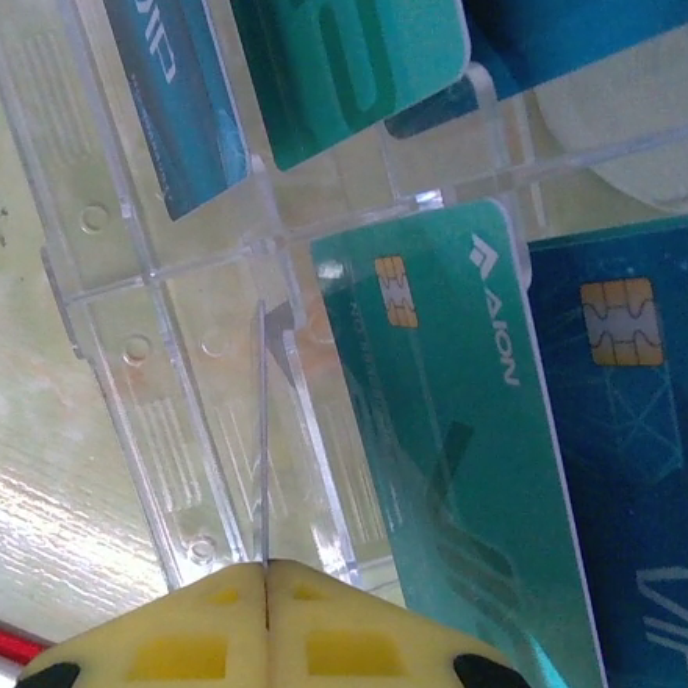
Q: Lining up with the teal-green credit card at (346, 52) — what's the left/right and up/down move for the gripper, in centimeters?
A: Right by 1.1 centimeters and up by 7.5 centimeters
Q: up or down, gripper frame, gripper line to the blue card at (641, 307), how far
I need it in centimeters.
A: Up by 4.7 centimeters
Q: How much should the claw move across and up or down to aim at the teal credit card at (426, 302), in centimeters?
A: Right by 2.3 centimeters and up by 4.3 centimeters
Q: how much further does the gripper need to advance to be level with the teal credit card at (426, 302)
I need it in centimeters.
A: 1.2 centimeters
Q: How far is it, along the gripper's heading, from the fingertips to the teal-green credit card at (346, 52), in centimeters?
A: 2.3 centimeters
